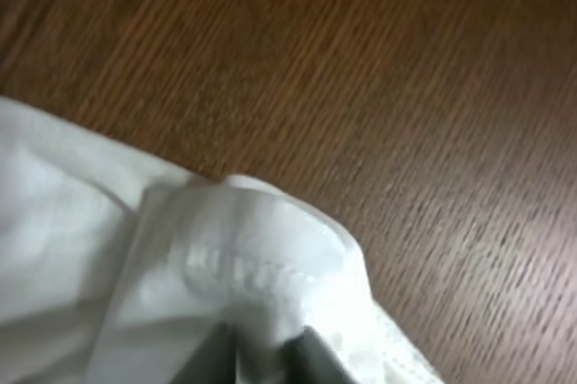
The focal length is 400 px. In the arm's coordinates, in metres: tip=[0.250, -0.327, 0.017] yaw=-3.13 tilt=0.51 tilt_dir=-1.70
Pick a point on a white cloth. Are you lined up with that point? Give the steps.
White cloth: pixel (67, 256)
Going straight down, the gripper lands at: (260, 342)
Error right in the picture ≈ -0.055 m
Error up in the picture ≈ 0.019 m
Picture right, in the arm's axes = (cos(yaw), sin(yaw)) = (cos(-3.13), sin(-3.13)) = (-1.000, -0.012)
Picture up, in the arm's axes = (-sin(yaw), cos(yaw)) = (0.012, -1.000)
Move = error right * picture right + error up * picture up = -0.055 * (-1.000, -0.012) + 0.019 * (0.012, -1.000) = (0.055, -0.018) m
Goal = tip + move = (0.250, -0.327) + (0.055, -0.018) = (0.305, -0.345) m
Length of the move = sqrt(0.055^2 + (-0.018)^2) = 0.058 m
Lined up (within 0.02 m)? 0.058 >= 0.02, so no
